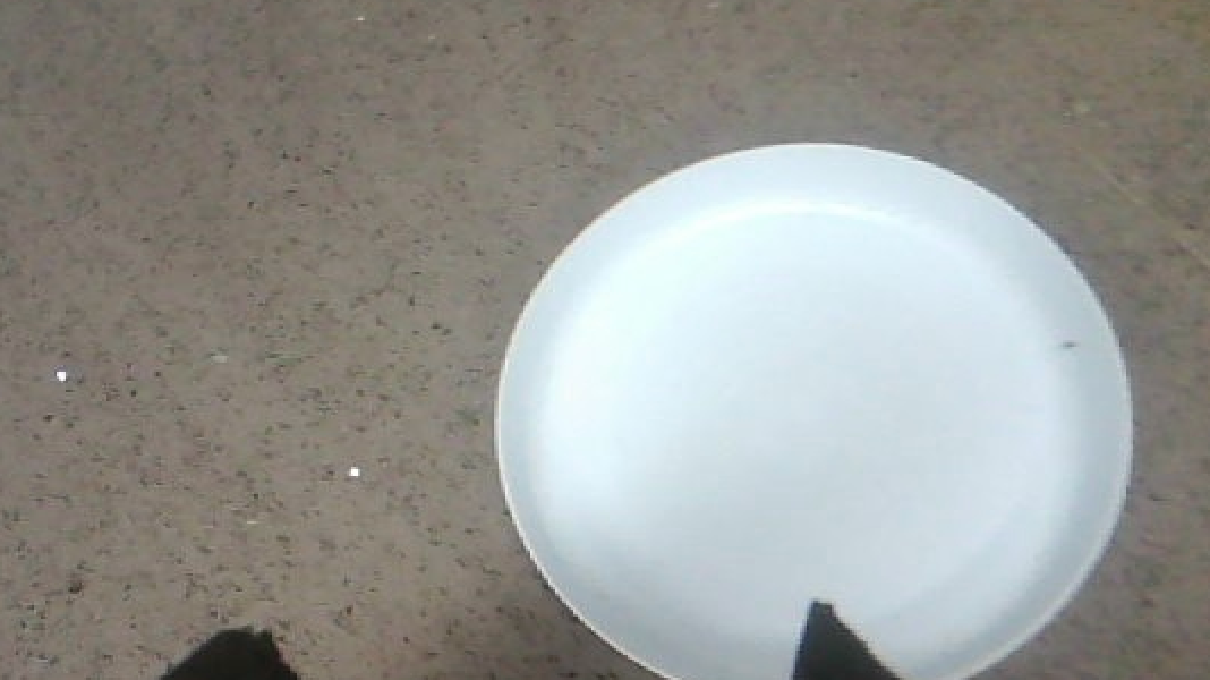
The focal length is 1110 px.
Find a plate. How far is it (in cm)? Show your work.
Location: (812, 372)
Edge pixels: (499, 454), (1126, 390)
Span in the image = √((1126 - 499)² + (454 - 390)²) = 630 px
Physical span ≈ 18.4 cm
Depth = focal length × physical span / span in the image = 1110 × 18.4 / 630 = 32.4 cm
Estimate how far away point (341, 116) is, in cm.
42.1
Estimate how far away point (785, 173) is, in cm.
36.5
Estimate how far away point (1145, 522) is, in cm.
32.6
